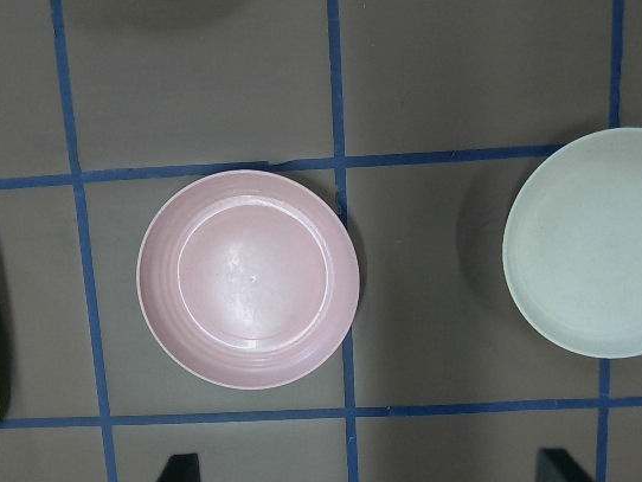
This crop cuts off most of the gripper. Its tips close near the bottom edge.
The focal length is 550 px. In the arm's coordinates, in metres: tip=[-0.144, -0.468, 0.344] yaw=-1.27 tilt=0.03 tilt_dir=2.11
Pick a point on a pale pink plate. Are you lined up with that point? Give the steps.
Pale pink plate: pixel (249, 264)
Spot straight below the gripper: (349, 283)
Gap right in the image: about -0.094 m
Gap up in the image: about 0.018 m
Image right, in the arm's axes = (cos(yaw), sin(yaw)) = (cos(-1.27), sin(-1.27)) = (0.296, -0.955)
Image up, in the arm's axes = (-sin(yaw), cos(yaw)) = (0.955, 0.296)
Move = gap right * image right + gap up * image up = -0.094 * (0.296, -0.955) + 0.018 * (0.955, 0.296) = (-0.011, 0.095) m
Goal = tip + move = (-0.144, -0.468) + (-0.011, 0.095) = (-0.155, -0.373) m
Length of the move = sqrt((-0.011)^2 + 0.095^2) = 0.096 m
Lined up (within 0.02 m)? 0.096 >= 0.02, so no
